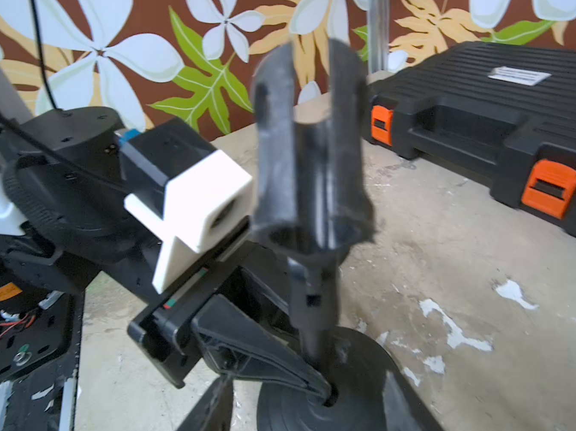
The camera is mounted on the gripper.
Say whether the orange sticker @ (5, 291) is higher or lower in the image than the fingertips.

higher

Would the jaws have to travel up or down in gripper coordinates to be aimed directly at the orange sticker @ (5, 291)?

down

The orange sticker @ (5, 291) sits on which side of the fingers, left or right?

left

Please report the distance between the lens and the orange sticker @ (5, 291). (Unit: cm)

30.7 centimeters

